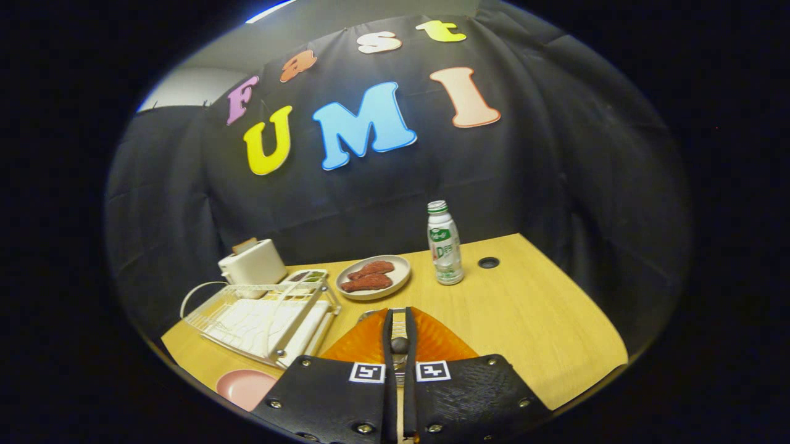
For the white bottle to get to the dish rack located at (270, 327), it must be dragged across the image to the left.
Considering only the image's vertical axis, the way the white bottle lies from the dish rack located at (270, 327) is up.
